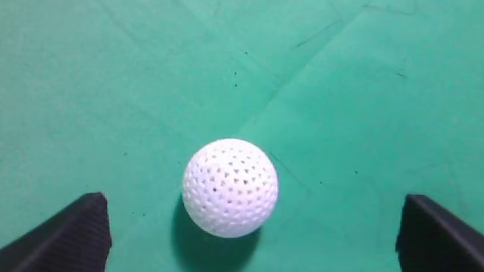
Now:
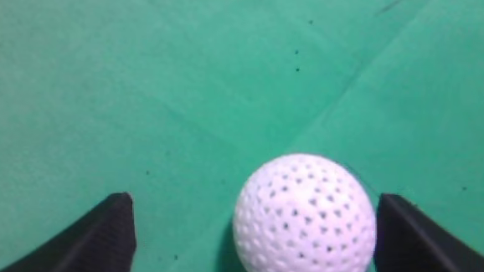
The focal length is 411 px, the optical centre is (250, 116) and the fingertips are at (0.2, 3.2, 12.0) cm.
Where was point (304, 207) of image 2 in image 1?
[225, 167]
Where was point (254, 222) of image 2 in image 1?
[193, 179]
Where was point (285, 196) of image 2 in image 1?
[213, 161]
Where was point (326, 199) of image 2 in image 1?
[240, 162]
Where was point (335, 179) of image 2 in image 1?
[248, 152]
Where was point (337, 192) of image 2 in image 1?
[248, 159]
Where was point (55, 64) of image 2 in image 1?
[63, 78]
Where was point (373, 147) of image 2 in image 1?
[291, 141]
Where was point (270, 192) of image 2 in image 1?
[204, 160]
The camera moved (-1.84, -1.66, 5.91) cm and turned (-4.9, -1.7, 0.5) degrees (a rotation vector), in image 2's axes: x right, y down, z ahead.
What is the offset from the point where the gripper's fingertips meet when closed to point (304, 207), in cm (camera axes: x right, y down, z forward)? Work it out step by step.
Match in image 1: (225, 167)
Lens distortion: small
Without the rotation = (225, 167) rotated by (4.9, 1.7, -0.5) degrees = (238, 132)
Parallax in y = 132 − 207 = -75 px
Pixels from centre = 132 − 116 = 16 px
Depth = (focal length × move down − pixels from centre × move ahead) / parallax = (411 × (-1.66) − 16 × 5.91) / (-75) = (-682.26 − 94.56) / (-75) = -776.82 / (-75) = 10.4 cm
Right of the camera = (x − centre x) × depth / focal length = (304 − 250) × 10.4 / 411 = 1.4 cm
Down from the camera = (y − centre y) × depth / focal length = (207 − 116) × 10.4 / 411 = 2.3 cm
Offset = (right, down, depth) − fingertips = (1.4, 2.3, 10.4) − (0.2, 3.2, 12.0) = (1.2, -0.9, -1.6) cm
Would closing now pinch that exact spot? maybe
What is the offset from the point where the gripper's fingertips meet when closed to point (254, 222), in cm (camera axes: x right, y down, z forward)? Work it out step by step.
Match in image 1: (193, 179)
Lens distortion: small
Without the rotation = (193, 179) rotated by (4.9, 1.7, -0.5) degrees = (206, 144)
Parallax in y = 144 − 222 = -78 px
Pixels from centre = 144 − 116 = 28 px
Depth = (focal length × move down − pixels from centre × move ahead) / parallax = (411 × (-1.66) − 28 × 5.91) / (-78) = (-682.26 − 165.48) / (-78) = -847.74 / (-78) = 10.9 cm
Right of the camera = (x − centre x) × depth / focal length = (254 − 250) × 10.9 / 411 = 0.1 cm
Down from the camera = (y − centre y) × depth / focal length = (222 − 116) × 10.9 / 411 = 2.8 cm
Offset = (right, down, depth) − fingertips = (0.1, 2.8, 10.9) − (0.2, 3.2, 12.0) = (-0.1, -0.4, -1.1) cm
Would closing now pinch that exact spot? yes
